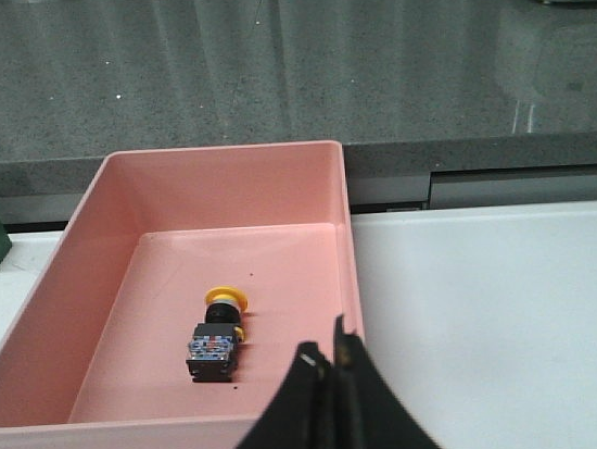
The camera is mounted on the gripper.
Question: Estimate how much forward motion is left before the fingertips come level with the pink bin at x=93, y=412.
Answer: ~24.7 centimeters

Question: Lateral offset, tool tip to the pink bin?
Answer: Left 18.3 centimeters

